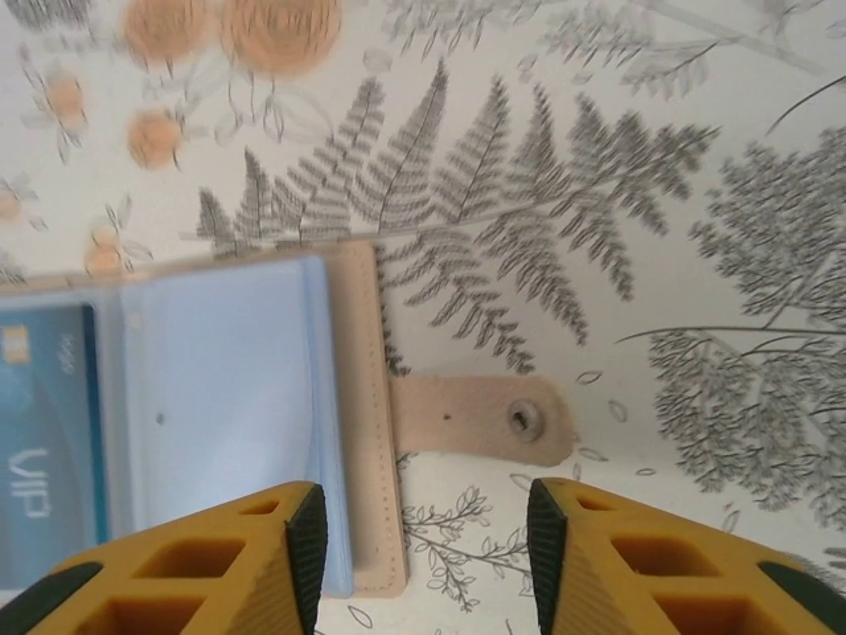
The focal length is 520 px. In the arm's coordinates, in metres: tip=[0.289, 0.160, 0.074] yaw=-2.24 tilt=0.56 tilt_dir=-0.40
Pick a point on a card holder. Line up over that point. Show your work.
Card holder: at (216, 360)
Spot straight below the gripper: (461, 450)
Offset right in the picture ≈ -0.074 m
Offset up in the picture ≈ 0.027 m
Picture right, in the arm's axes = (cos(yaw), sin(yaw)) = (cos(-2.24), sin(-2.24)) = (-0.620, -0.784)
Picture up, in the arm's axes = (-sin(yaw), cos(yaw)) = (0.784, -0.620)
Move = offset right * picture right + offset up * picture up = -0.074 * (-0.620, -0.784) + 0.027 * (0.784, -0.620) = (0.067, 0.041) m
Goal = tip + move = (0.289, 0.160) + (0.067, 0.041) = (0.356, 0.201) m
Distance to move = sqrt(0.067^2 + 0.041^2) = 0.079 m
Lined up before the move (within 0.02 m)? 0.079 >= 0.02, so no
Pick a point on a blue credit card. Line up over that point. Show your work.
Blue credit card: at (54, 519)
Spot straight below the gripper: (461, 450)
Offset right in the picture ≈ -0.126 m
Offset up in the picture ≈ -0.022 m
Picture right, in the arm's axes = (cos(yaw), sin(yaw)) = (cos(-2.24), sin(-2.24)) = (-0.620, -0.784)
Picture up, in the arm's axes = (-sin(yaw), cos(yaw)) = (0.784, -0.620)
Move = offset right * picture right + offset up * picture up = -0.126 * (-0.620, -0.784) + (-0.022) * (0.784, -0.620) = (0.061, 0.112) m
Goal = tip + move = (0.289, 0.160) + (0.061, 0.112) = (0.350, 0.272) m
Distance to move = sqrt(0.061^2 + 0.112^2) = 0.128 m
Lined up before the move (within 0.02 m)? 0.128 >= 0.02, so no
